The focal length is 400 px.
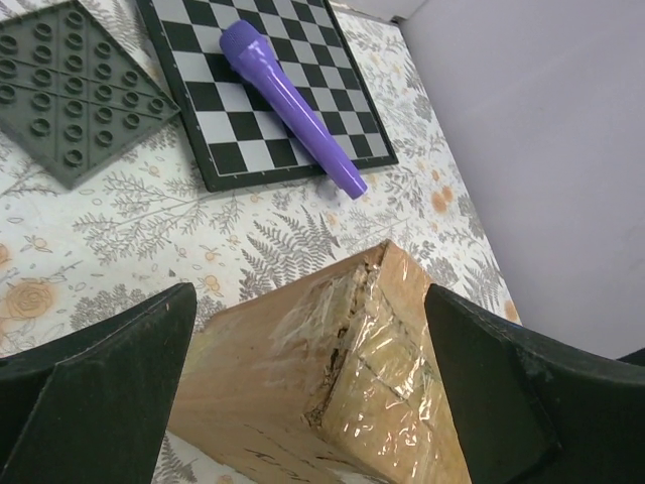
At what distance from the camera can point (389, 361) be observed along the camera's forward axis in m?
0.179

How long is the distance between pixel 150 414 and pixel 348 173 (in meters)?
0.392

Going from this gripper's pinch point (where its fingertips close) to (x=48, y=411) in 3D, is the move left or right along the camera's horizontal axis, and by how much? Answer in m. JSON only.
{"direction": "left", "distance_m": 0.044}

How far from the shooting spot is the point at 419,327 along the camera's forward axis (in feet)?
0.663

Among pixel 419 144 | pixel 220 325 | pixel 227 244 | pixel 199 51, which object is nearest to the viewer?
pixel 220 325

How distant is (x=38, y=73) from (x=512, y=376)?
1.278 feet

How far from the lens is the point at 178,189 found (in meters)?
0.383

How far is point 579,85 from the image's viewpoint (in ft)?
2.034

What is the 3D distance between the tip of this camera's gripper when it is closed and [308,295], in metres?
0.064

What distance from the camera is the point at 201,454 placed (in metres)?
0.322

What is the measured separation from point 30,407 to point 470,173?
0.809m

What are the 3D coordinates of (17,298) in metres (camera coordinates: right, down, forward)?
(-0.213, 0.038, 0.280)

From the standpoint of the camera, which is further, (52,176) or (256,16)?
(256,16)

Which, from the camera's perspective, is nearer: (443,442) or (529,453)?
(529,453)

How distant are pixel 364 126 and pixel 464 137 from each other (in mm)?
305

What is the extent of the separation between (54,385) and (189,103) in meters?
0.375

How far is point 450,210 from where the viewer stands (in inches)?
26.73

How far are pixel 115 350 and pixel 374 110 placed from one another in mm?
567

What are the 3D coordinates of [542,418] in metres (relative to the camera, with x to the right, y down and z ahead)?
(0.043, 0.033, 0.074)

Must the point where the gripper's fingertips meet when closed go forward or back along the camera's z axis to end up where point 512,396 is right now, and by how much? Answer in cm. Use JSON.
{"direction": "back", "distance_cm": 6.4}

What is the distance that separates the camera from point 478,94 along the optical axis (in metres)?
0.734

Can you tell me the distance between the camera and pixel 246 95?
444mm

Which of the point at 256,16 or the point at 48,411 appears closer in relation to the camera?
the point at 48,411

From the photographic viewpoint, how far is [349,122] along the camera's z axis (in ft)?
1.785

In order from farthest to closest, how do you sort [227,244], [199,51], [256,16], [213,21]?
[256,16]
[213,21]
[199,51]
[227,244]

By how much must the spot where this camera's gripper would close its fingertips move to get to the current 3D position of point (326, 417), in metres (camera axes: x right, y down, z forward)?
(0.006, 0.048, 0.002)

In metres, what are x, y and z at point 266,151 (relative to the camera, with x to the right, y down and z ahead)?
(-0.053, -0.104, 0.437)
